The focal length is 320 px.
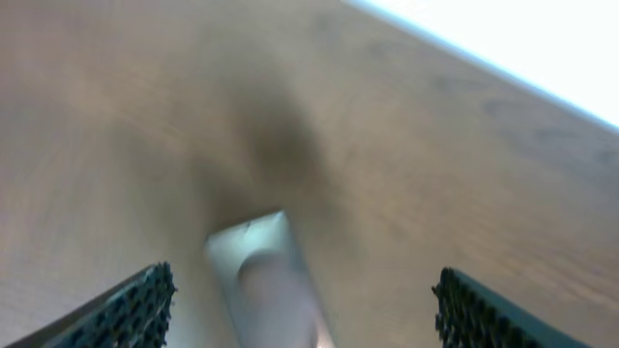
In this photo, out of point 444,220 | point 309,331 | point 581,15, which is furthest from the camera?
point 581,15

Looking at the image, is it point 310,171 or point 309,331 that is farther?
point 310,171

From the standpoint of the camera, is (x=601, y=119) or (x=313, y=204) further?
(x=601, y=119)

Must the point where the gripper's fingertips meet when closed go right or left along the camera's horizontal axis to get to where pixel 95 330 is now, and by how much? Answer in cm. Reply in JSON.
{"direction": "left", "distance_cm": 4.3}

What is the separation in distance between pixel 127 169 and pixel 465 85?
486 mm

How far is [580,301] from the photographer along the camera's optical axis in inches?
15.99

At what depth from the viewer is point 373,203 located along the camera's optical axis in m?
0.359

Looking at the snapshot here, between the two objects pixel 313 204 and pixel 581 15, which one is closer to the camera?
pixel 313 204

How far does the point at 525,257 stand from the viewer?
403mm

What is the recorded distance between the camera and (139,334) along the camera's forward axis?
0.257 ft

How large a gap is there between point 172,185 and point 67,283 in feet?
0.359

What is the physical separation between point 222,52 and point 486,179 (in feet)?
1.263

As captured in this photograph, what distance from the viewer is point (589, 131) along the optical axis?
22.45 inches

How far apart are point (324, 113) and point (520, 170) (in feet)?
1.031

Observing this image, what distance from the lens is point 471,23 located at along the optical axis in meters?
0.483

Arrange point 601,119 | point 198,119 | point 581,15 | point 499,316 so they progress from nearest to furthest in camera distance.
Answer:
point 499,316 < point 198,119 < point 581,15 < point 601,119

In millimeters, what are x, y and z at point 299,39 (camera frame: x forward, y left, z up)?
(418, 17, 181)

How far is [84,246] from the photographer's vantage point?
254 millimetres

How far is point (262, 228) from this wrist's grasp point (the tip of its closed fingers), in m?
0.205

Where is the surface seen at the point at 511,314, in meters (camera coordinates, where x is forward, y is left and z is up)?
(0.065, -0.042, -0.029)

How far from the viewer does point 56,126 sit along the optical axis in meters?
0.281

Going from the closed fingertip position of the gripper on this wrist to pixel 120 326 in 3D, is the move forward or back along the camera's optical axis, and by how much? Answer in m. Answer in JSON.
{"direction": "back", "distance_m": 0.025}

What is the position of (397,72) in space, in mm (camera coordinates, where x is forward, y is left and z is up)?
(458, -126, 150)

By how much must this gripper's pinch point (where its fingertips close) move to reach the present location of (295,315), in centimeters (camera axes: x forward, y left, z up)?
(18.2, 1.3, -9.1)

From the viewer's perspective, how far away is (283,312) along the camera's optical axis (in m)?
0.276

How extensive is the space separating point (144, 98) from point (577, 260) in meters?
0.587

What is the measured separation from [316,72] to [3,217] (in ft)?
1.116
